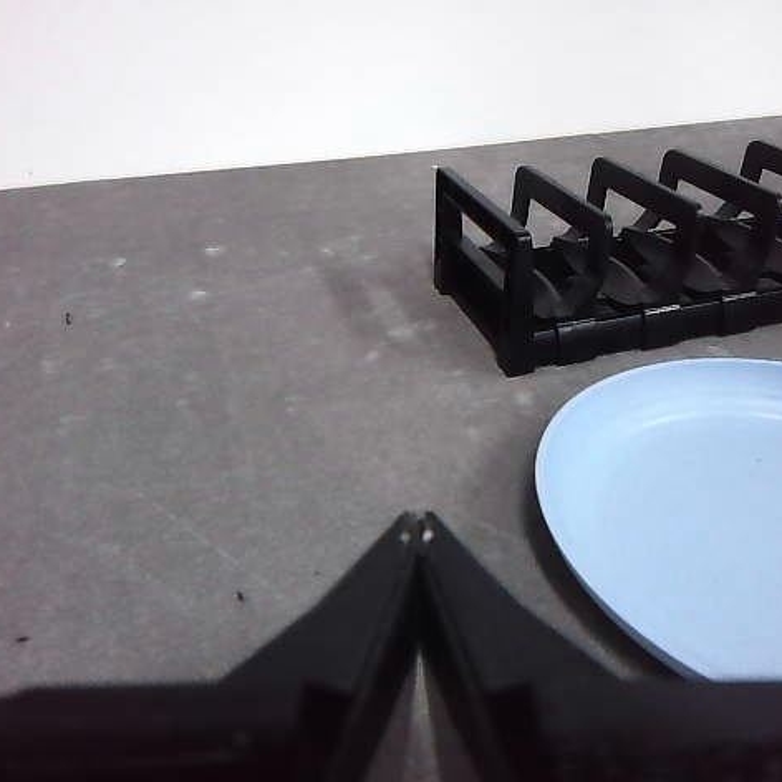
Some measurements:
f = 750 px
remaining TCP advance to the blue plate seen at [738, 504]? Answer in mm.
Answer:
Approx. 156 mm.
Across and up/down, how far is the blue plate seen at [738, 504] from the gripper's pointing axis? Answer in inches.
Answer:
5.1 in to the right and 3.2 in down.
